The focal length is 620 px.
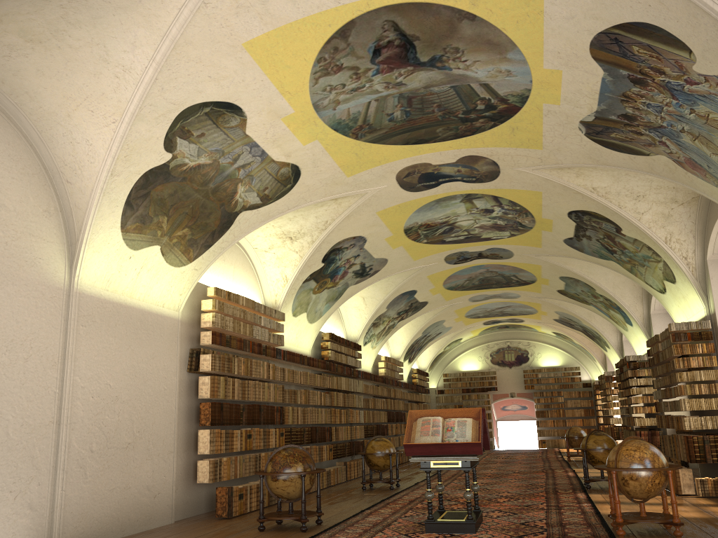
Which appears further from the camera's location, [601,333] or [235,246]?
[601,333]

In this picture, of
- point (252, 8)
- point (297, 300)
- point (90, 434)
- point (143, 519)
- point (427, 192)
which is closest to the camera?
point (252, 8)

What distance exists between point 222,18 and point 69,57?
2182 millimetres

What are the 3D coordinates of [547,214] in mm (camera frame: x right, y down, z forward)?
(5107, -1824, 16803)

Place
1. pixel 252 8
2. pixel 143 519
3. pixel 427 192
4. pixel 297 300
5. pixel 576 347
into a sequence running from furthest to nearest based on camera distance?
pixel 576 347, pixel 297 300, pixel 427 192, pixel 143 519, pixel 252 8

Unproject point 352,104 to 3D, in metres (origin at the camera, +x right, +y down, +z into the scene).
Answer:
(-0.12, -3.21, 11.22)

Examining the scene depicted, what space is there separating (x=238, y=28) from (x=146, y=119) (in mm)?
2039

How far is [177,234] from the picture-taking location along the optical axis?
39.4ft

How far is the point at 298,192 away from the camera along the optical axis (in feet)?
45.1

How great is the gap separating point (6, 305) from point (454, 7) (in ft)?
25.1

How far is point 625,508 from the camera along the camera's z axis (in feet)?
39.5

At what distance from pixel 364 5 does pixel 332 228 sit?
7849 millimetres

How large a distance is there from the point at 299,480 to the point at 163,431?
3088mm

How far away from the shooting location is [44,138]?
9.56 metres

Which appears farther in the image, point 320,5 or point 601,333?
point 601,333

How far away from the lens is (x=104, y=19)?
8.05 metres

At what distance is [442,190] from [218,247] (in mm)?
5899

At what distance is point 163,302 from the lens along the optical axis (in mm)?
12458

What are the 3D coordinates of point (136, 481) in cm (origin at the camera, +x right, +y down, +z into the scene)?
(-400, 360, 1116)

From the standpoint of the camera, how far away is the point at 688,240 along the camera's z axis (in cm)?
1454

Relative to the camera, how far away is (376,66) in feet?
33.4

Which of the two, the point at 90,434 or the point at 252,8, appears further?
the point at 90,434

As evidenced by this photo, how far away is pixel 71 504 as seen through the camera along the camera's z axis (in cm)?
960
